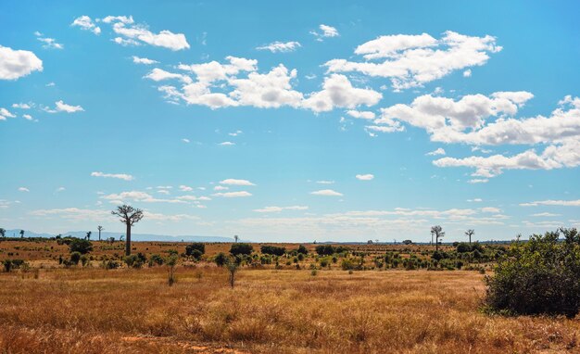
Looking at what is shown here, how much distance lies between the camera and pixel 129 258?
54250 millimetres

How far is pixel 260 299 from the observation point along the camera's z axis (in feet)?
64.6

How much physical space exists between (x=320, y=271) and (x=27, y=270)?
31.1 m

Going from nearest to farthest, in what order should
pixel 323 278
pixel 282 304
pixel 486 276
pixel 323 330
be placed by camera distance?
pixel 323 330 < pixel 282 304 < pixel 486 276 < pixel 323 278

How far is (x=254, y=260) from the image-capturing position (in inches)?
2857

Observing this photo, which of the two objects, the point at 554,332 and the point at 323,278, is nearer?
the point at 554,332

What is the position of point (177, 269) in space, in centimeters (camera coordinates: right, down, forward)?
(-1239, 1015, 4600)

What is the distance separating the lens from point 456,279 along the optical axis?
4138 cm

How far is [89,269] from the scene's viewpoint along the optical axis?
45250mm

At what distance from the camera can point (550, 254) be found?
66.7ft

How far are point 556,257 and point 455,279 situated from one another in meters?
22.7

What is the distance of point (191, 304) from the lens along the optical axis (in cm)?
1831

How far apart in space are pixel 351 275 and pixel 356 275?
19.8 inches

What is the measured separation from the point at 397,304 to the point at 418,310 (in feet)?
9.01

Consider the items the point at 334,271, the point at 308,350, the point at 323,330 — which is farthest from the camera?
the point at 334,271

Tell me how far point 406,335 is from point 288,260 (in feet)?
207

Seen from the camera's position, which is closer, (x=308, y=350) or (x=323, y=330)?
(x=308, y=350)

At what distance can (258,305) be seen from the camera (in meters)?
17.5

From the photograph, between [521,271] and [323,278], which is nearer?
[521,271]

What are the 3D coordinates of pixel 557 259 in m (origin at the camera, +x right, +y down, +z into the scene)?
(12.64, 3.88, 19.77)

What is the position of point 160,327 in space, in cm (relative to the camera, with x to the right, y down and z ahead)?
(-467, 544, 1509)

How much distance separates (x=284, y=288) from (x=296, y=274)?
53.1 feet

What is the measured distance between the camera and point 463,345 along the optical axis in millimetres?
12273
